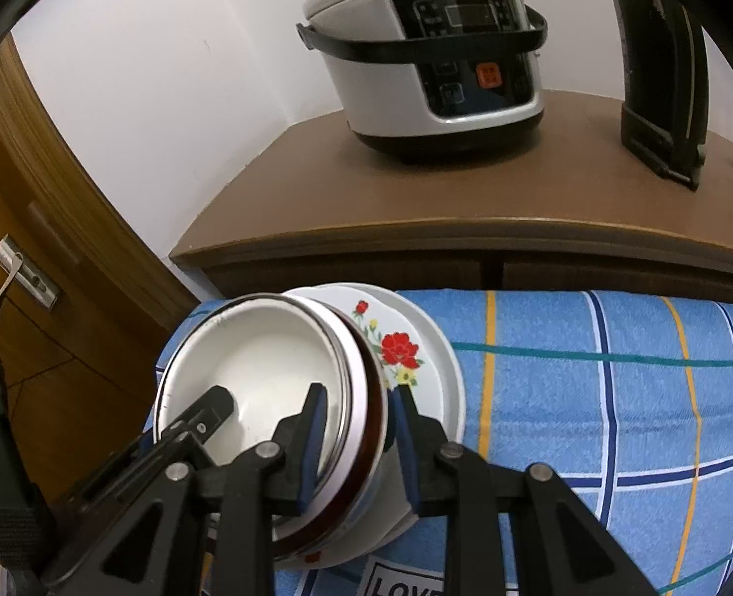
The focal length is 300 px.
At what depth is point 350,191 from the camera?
0.873 feet

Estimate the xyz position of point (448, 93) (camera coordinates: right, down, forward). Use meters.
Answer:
(0.063, -0.156, 0.184)

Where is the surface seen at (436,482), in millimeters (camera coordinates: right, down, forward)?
(19, 48, 67)

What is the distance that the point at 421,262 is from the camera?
0.793 feet

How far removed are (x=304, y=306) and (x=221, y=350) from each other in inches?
2.52

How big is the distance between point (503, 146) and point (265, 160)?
356 mm

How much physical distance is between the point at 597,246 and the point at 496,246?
8.0 centimetres

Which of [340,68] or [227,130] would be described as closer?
[340,68]

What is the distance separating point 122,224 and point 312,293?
265 millimetres

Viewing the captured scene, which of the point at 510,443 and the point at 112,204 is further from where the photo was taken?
the point at 112,204

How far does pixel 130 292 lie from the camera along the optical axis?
278 mm

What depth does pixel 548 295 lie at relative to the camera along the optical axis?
0.189 metres

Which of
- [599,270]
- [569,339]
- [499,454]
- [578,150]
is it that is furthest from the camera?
[578,150]

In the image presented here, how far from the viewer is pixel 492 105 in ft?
0.617

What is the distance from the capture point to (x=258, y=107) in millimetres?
456

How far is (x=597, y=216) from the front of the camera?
161 millimetres

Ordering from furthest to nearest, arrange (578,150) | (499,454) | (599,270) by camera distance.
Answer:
(578,150)
(599,270)
(499,454)

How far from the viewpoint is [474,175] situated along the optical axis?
0.226m

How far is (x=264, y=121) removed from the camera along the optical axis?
477 mm

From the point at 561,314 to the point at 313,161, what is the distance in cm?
32.3

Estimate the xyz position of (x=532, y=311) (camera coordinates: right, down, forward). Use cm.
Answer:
(11.4, 0.8, 18.4)

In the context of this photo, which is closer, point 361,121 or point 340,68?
point 340,68
